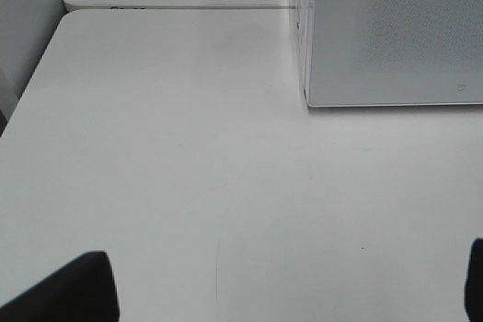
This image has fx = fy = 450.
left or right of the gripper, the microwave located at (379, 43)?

In this image, the microwave located at (379, 43) sits on the gripper's right.

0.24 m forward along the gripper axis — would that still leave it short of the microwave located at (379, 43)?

Yes.

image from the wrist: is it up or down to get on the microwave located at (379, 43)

In the camera picture, the vertical way to aim at the microwave located at (379, 43) is up.

